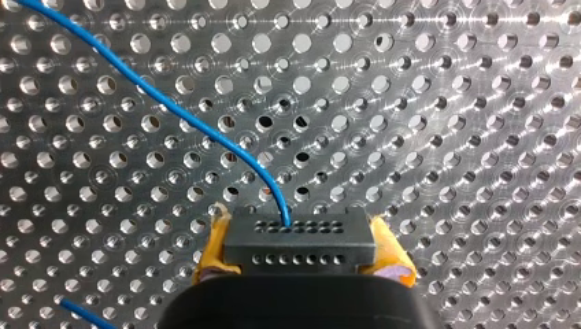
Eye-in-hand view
Depth of point (x=110, y=104) from the viewer?
A) 15.2 centimetres
B) 10.7 centimetres
C) 21.6 centimetres
Answer:
C)
Tell me which of point (x=513, y=170) and point (x=377, y=230) sits nearer to the lens.
A) point (x=513, y=170)
B) point (x=377, y=230)
Answer:
B)
Depth reading at point (x=319, y=252)?
A) 5.4 centimetres
B) 11.2 centimetres
Answer:
B)
How far back from the lens is point (x=481, y=56)?
A) 12.6 centimetres
B) 20.6 centimetres
Answer:
B)
